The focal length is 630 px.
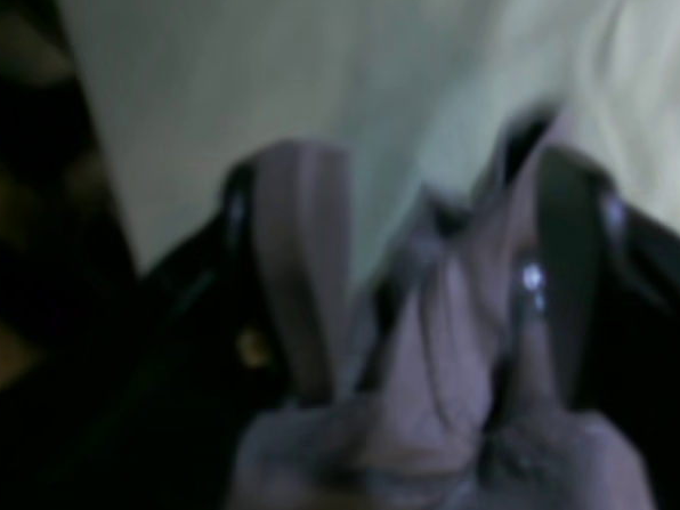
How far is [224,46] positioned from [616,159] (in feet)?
0.57

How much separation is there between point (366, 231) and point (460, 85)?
2.85 inches

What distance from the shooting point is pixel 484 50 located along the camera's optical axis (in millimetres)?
253

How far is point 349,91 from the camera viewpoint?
0.861 ft

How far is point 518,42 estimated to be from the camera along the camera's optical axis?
0.821 ft

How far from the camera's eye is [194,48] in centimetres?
28.2

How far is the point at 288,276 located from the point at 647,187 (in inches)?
7.38

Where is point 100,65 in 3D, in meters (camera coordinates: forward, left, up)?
(0.291, 0.102, 0.083)

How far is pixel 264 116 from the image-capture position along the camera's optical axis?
26.8 centimetres

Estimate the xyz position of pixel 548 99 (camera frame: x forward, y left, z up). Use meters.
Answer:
(0.242, -0.085, 0.063)

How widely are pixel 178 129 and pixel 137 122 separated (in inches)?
0.74

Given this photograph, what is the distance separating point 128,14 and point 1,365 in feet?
3.33

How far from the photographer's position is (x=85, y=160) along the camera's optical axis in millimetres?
1154

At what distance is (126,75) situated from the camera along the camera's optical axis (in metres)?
0.29

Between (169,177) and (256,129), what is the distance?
0.133 ft

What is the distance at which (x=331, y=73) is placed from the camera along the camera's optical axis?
0.873 ft

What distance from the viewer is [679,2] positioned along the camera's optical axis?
0.24 m

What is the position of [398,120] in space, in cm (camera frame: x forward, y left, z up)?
(25.5, -2.5, 5.5)
